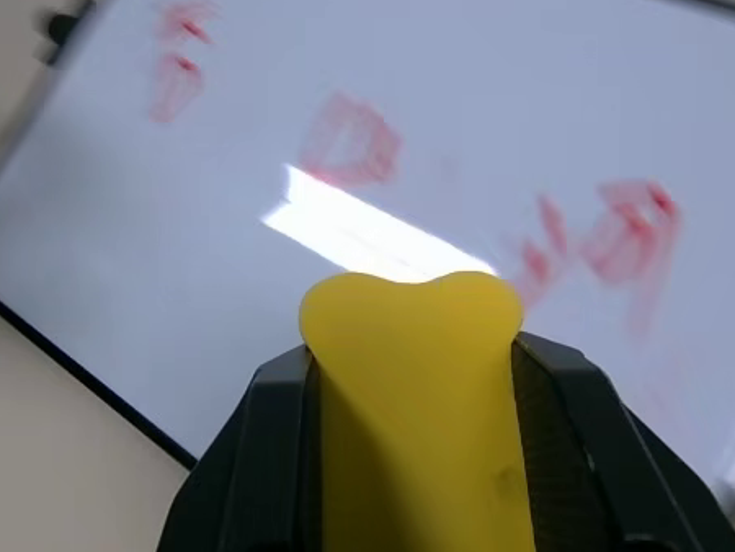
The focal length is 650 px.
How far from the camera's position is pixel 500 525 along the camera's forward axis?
0.088m

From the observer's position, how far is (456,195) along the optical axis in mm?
194

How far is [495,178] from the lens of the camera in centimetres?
19.2

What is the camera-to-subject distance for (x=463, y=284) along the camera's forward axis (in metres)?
0.099

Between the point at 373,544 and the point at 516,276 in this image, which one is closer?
the point at 373,544

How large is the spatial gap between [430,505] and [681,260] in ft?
0.389

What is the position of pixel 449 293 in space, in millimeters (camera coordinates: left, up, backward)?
(-12, -3, -98)

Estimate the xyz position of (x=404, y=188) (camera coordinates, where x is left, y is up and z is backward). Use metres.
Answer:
(-0.011, 0.027, -0.199)

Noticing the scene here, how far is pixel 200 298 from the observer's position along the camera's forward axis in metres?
0.206

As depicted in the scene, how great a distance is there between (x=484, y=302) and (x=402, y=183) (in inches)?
4.19

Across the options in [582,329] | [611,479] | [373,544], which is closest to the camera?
[611,479]

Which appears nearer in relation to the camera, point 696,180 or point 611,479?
point 611,479

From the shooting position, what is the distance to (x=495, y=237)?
0.188m

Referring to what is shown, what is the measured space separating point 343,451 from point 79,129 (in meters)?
0.198

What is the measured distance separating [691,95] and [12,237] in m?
0.231

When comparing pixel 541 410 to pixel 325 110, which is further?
pixel 325 110

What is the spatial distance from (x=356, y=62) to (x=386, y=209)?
0.174 ft

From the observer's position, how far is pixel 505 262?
185 mm

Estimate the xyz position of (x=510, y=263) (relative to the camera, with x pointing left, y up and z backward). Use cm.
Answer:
(-4.1, 0.3, -18.5)

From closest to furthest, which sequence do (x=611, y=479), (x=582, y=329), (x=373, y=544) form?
(x=611, y=479)
(x=373, y=544)
(x=582, y=329)

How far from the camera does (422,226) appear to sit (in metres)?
0.194

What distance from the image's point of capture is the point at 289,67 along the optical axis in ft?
0.724

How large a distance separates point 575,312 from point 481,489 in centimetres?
9.8
